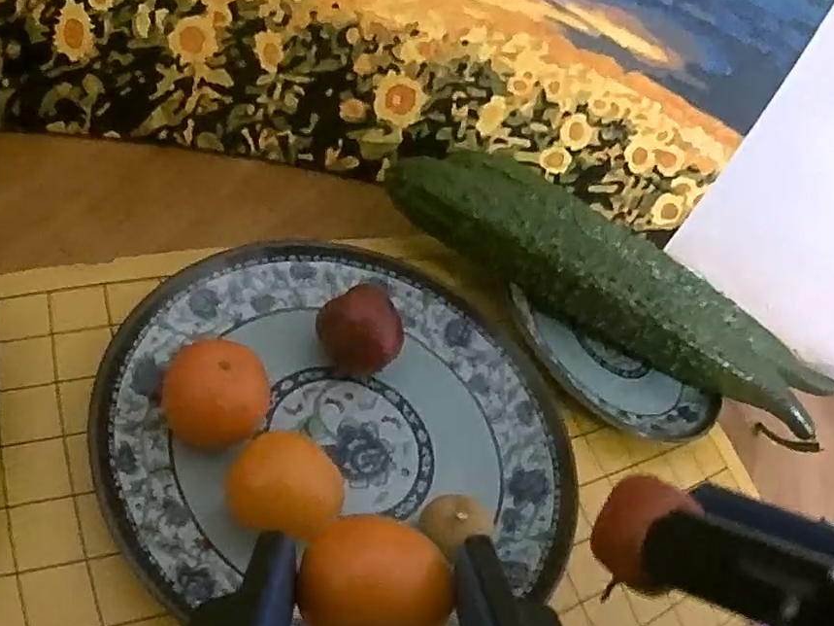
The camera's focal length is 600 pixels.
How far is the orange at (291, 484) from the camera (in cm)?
17.6
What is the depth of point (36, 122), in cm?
26.2
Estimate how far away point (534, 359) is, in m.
0.277
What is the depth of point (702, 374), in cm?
27.3
